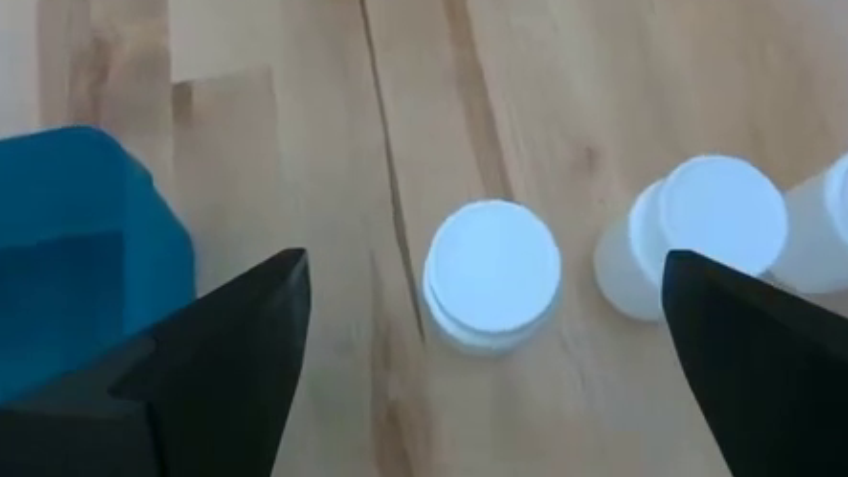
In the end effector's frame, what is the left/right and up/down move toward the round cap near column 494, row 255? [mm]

right: 6 mm / down: 26 mm

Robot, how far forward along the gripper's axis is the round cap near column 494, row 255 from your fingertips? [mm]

approx. 57 mm

